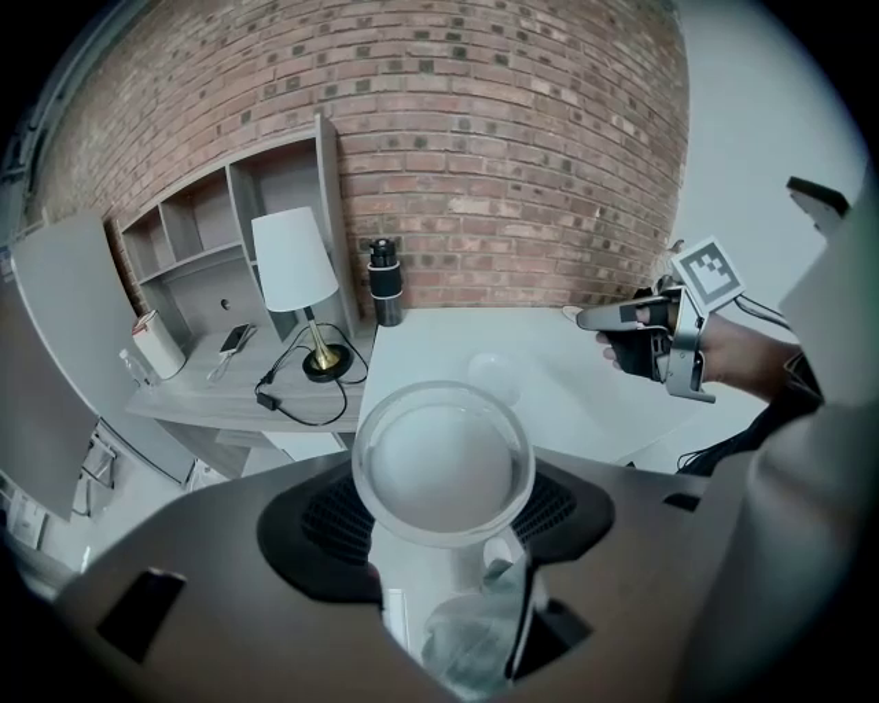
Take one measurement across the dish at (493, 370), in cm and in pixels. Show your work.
Physical size ≈ 13.3 cm
Edge pixels: (471, 358), (519, 388)
Apparent size = √((519 − 471)² + (388 − 358)²) = 57 px
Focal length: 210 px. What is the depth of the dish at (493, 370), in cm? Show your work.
Depth = focal length × physical size / apparent size = 210 × 13.3 / 57 = 49.0 cm
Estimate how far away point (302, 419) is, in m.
0.385
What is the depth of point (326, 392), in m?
0.446
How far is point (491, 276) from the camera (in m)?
0.687
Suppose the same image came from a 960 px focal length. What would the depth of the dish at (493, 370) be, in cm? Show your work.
Depth = focal length × physical size / apparent size = 960 × 13.3 / 57 = 224.0 cm
